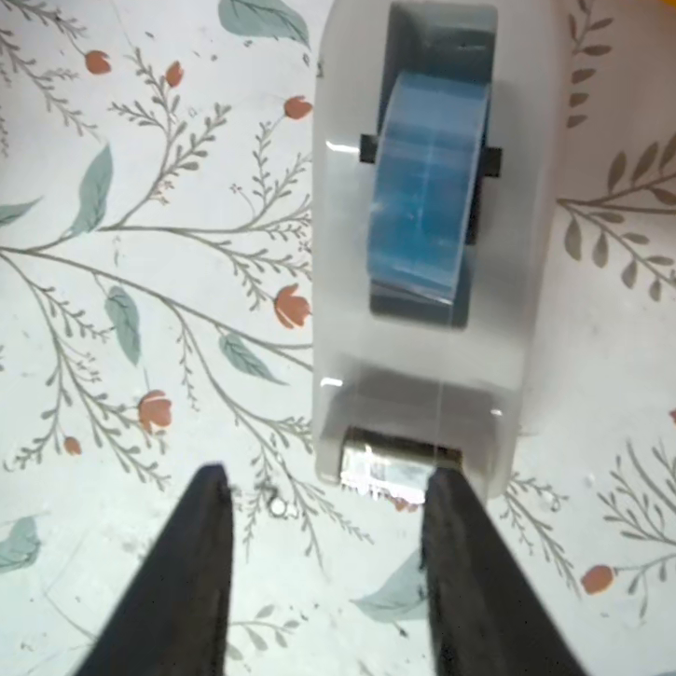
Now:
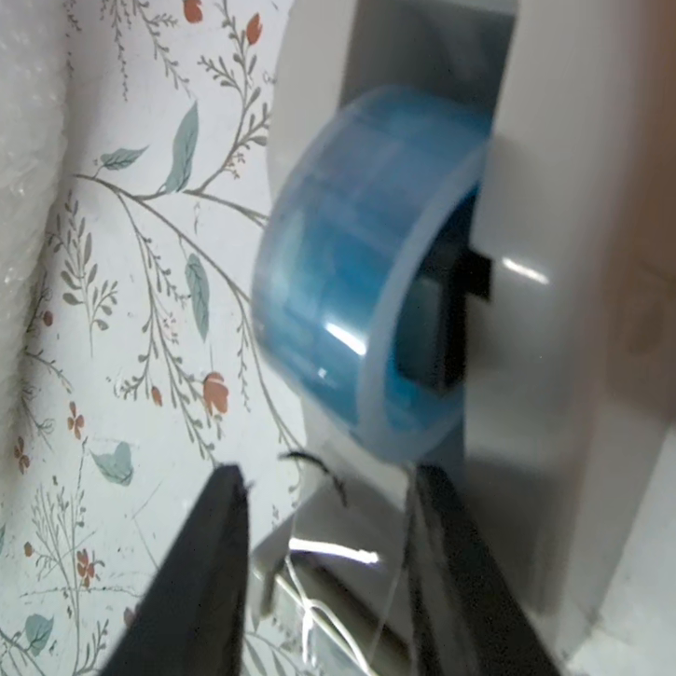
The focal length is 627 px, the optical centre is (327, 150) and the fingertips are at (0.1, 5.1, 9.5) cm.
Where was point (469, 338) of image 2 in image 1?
[481, 209]
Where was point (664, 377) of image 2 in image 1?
[545, 238]
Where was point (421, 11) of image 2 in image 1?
[414, 27]
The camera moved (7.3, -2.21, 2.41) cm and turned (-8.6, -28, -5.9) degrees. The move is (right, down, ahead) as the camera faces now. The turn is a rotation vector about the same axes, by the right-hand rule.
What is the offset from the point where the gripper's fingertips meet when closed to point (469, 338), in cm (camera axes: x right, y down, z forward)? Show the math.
In image 1: (481, 209)
Lens distortion: small
Corrected for the turn = (481, 209) rotated by (8.6, 28, 5.9) degrees = (880, 155)
Disparity in x = 880 - 469 = 411 px
Pixels from centre = 880 - 327 = 553 px
Depth = (focal length * move right - pixels from centre * move ahead) / disparity = (627 * 7.3 - 553 * 2.41) / 411 = (4577.1 - 1332.73) / 411 = 3244.37 / 411 = 7.9 cm
Right of the camera ≈ 1.8 cm
Down from the camera ≈ 2.2 cm
From the fingertips = (right, down, depth) - fingertips = (1.8, 2.2, 7.9) - (0.1, 5.1, 9.5) = (1.7, -2.9, -1.6) cm
Between the fingers? no
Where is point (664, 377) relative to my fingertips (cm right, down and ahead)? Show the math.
In image 1: (545, 238)
Lens distortion: small
Corrected for the turn = (545, 238) rotated by (8.6, 28, 5.9) degrees = (984, 206)
Disparity in x = 984 - 664 = 320 px
Pixels from centre = 984 - 327 = 657 px
Depth = (focal length * move right - pixels from centre * move ahead) / disparity = (627 * 7.3 - 657 * 2.41) / 320 = (4577.1 - 1583.37) / 320 = 2993.73 / 320 = 9.4 cm
Right of the camera ≈ 5.0 cm
Down from the camera ≈ 3.2 cm
From the fingertips = (right, down, depth) - fingertips = (5.0, 3.2, 9.4) - (0.1, 5.1, 9.5) = (4.9, -1.9, -0.1) cm
Between the fingers? maybe
